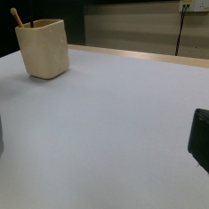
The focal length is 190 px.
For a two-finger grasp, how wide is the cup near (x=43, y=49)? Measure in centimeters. 9.9 cm
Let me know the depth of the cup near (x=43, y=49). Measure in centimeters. 38.1 cm
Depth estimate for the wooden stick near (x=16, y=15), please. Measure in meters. 0.399 m
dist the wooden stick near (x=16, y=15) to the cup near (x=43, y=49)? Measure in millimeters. 97 mm
